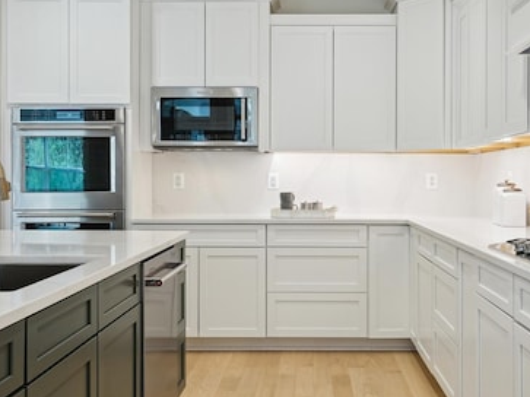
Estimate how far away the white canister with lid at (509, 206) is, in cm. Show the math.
Opposite edges: (509, 179), (509, 227)
Real size ≈ 26.0 cm
Size in the image = 227 - 179 = 48 px
Focal length ≈ 580 px
Depth = focal length · real size / size in the image = 580 · 26.0 / 48 = 314.2 cm
